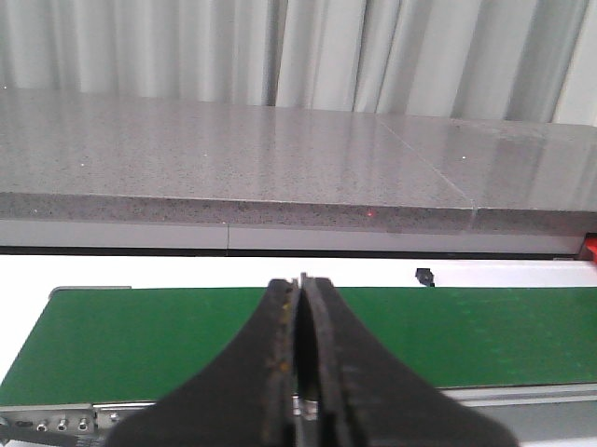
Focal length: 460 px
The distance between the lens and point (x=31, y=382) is 366 mm.
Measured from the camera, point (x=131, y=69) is 1177 mm away.
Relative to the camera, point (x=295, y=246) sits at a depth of 707 mm.
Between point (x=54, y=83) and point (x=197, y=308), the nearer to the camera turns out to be point (x=197, y=308).
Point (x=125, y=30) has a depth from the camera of 1138 mm.
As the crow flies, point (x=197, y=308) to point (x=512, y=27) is 1166 mm.
